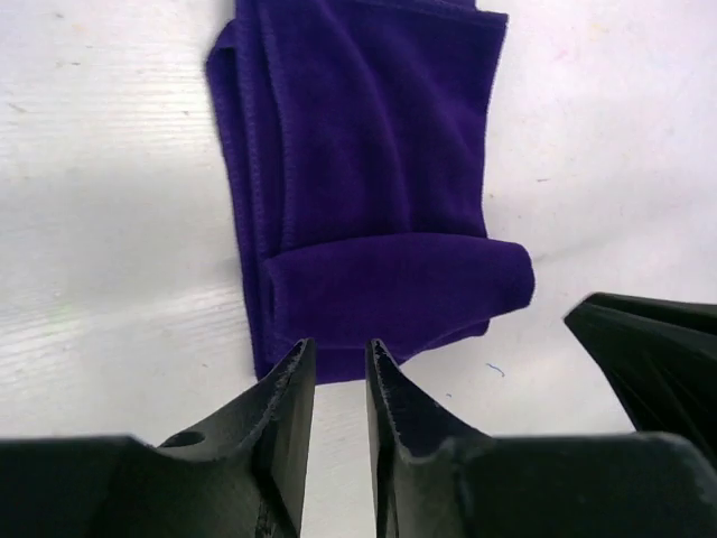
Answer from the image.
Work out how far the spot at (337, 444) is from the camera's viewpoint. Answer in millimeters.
284 millimetres
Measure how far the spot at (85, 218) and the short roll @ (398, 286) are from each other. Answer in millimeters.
147 millimetres
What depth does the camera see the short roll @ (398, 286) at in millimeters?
217 millimetres
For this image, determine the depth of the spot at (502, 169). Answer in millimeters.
293 millimetres
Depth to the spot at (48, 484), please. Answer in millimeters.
31 millimetres
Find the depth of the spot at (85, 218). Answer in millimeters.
193 millimetres
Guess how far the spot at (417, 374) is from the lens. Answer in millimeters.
300 millimetres
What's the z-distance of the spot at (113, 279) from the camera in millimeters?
204 millimetres
